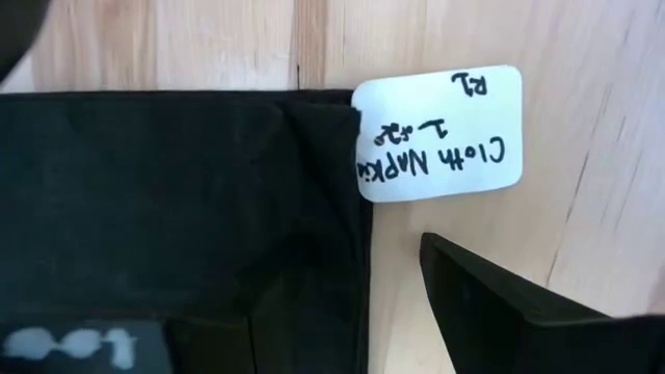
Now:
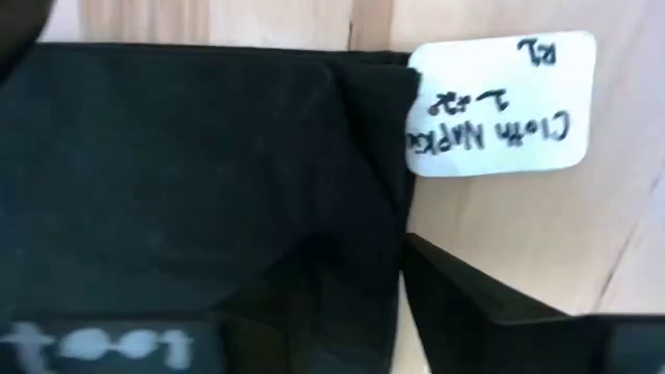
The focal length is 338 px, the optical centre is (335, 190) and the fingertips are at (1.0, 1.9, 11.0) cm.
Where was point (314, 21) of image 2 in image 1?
[258, 64]
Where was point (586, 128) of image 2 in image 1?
[520, 151]
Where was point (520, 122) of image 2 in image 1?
[459, 148]
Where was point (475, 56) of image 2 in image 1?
[411, 90]
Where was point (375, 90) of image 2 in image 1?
[320, 125]
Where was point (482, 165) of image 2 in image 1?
[429, 189]
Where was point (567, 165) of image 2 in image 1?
[507, 185]
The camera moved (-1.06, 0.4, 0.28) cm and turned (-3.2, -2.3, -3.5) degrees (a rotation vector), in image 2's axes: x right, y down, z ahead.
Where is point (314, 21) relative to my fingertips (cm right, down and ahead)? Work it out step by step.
Same point in image 1: (258, 64)
Lens distortion: small
Without the rotation = (258, 64) rotated by (3.2, 2.3, 3.5) degrees = (279, 39)
Shift in x = 279 - 314 = -35 px
Pixels from centre = 279 - 335 = -56 px
Depth = (focal length * move right - pixels from centre * move ahead) / shift = (338 * (-1.06) - (-56) * 0.28) / (-35) = (-358.28 - (-15.68)) / (-35) = -342.6 / (-35) = 9.8 cm
Right of the camera = (x - centre x) * depth / focal length = (314 - 335) * 9.8 / 338 = -0.6 cm
Down from the camera = (y - centre y) * depth / focal length = (21 - 190) * 9.8 / 338 = -4.9 cm
From the fingertips = (right, down, depth) - fingertips = (-0.6, -4.9, 9.8) - (1.0, 1.9, 11.0) = (-1.6, -6.8, -1.2) cm
If I closed now, would that point be between the fingertips? no
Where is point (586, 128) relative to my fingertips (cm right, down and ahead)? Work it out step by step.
Same point in image 1: (520, 151)
Lens distortion: small
Without the rotation = (520, 151) rotated by (3.2, 2.3, 3.5) degrees = (542, 143)
Shift in x = 542 - 586 = -44 px
Pixels from centre = 542 - 335 = 207 px
Depth = (focal length * move right - pixels from centre * move ahead) / shift = (338 * (-1.06) - 207 * 0.28) / (-44) = (-358.28 - 57.96) / (-44) = -416.24 / (-44) = 9.5 cm
Right of the camera = (x - centre x) * depth / focal length = (586 - 335) * 9.5 / 338 = 7.1 cm
Down from the camera = (y - centre y) * depth / focal length = (128 - 190) * 9.5 / 338 = -1.7 cm
From the fingertips = (right, down, depth) - fingertips = (7.1, -1.7, 9.5) - (1.0, 1.9, 11.0) = (6.1, -3.6, -1.5) cm
If I closed now, would that point be between the fingertips? no
